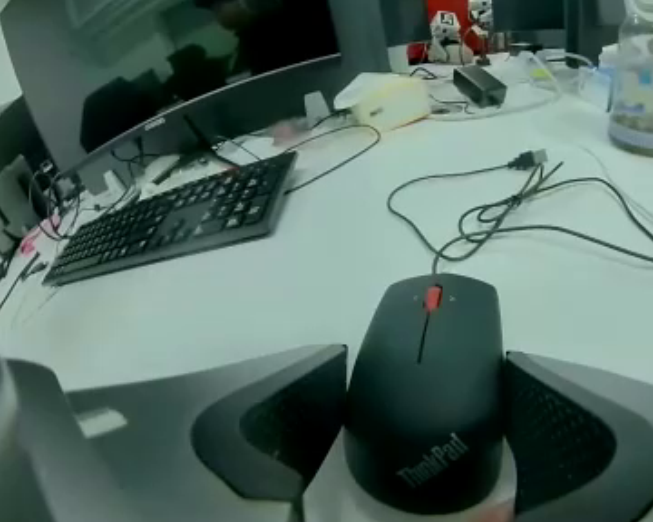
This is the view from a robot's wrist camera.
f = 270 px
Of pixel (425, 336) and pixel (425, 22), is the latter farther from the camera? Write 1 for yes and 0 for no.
1
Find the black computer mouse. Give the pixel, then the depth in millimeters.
(428, 392), 87 millimetres
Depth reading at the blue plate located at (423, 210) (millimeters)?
I can't answer that: there isn't a blue plate in the photo.
